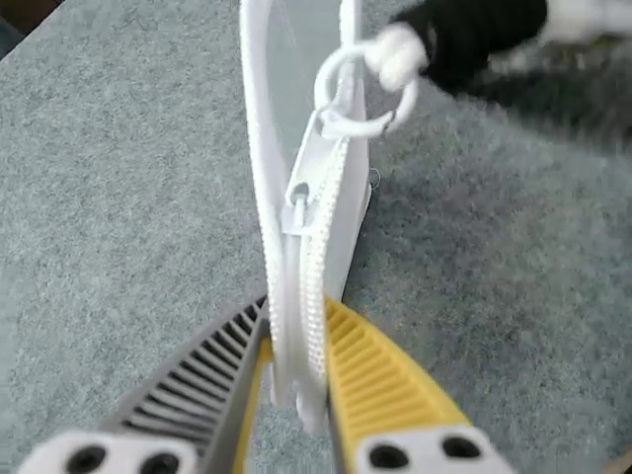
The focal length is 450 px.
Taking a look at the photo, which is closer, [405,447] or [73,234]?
[405,447]

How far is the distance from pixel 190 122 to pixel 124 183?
7.1 centimetres

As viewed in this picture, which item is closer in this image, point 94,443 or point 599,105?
point 94,443

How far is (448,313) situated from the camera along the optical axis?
28.8cm

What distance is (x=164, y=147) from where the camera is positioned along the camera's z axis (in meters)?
0.360

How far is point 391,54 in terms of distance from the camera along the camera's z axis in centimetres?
11.7

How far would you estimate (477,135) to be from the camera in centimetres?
31.1

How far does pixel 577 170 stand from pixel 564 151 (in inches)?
0.59

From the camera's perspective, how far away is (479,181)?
30.4 cm

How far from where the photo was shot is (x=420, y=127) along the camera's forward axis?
0.321 meters

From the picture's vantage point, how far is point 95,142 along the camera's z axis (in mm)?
374

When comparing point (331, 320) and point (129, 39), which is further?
point (129, 39)

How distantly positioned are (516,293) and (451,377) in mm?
67

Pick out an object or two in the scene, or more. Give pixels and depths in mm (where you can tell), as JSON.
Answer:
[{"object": "white ring", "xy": [355, 89]}, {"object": "slider", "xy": [298, 193], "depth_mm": 116}]

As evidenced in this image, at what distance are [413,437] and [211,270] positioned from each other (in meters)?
0.267

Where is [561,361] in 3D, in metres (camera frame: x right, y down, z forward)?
(0.153, 0.078, 0.270)

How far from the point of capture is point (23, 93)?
402 millimetres

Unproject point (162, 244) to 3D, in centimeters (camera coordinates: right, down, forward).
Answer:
(-10.8, 1.0, 34.0)
